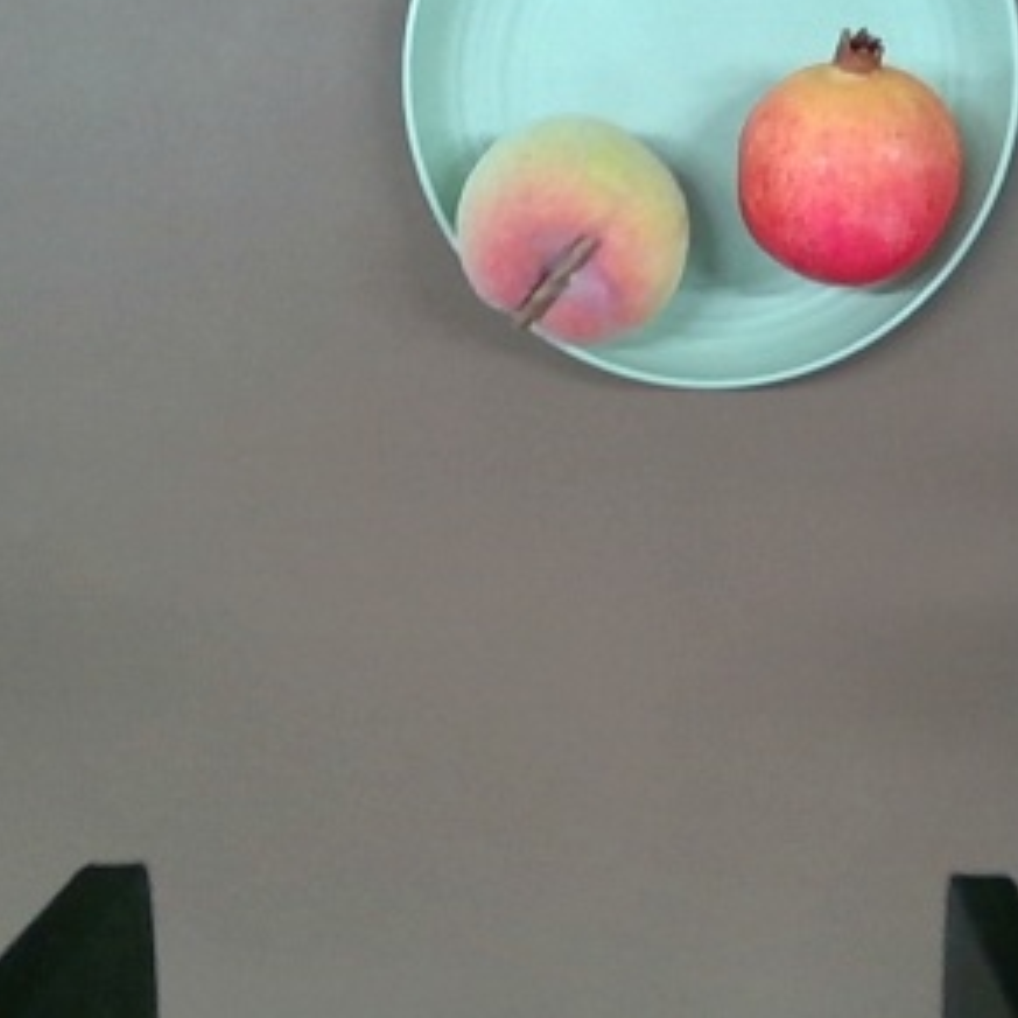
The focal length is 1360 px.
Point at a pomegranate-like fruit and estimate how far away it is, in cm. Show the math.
Location: (848, 152)
Endpoints: (770, 251), (933, 87)
Size in the image = √((933 - 770)² + (251 - 87)²) = 231 px
Actual size ≈ 7.6 cm
Depth = focal length · actual size / size in the image = 1360 · 7.6 / 231 = 44.7 cm
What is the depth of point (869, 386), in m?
0.535
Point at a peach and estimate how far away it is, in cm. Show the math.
Location: (568, 211)
Endpoints: (462, 190), (684, 264)
Size in the image = √((684 - 462)² + (264 - 190)²) = 234 px
Actual size ≈ 8.1 cm
Depth = focal length · actual size / size in the image = 1360 · 8.1 / 234 = 47.1 cm
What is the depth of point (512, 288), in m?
0.473
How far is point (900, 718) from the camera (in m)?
0.559
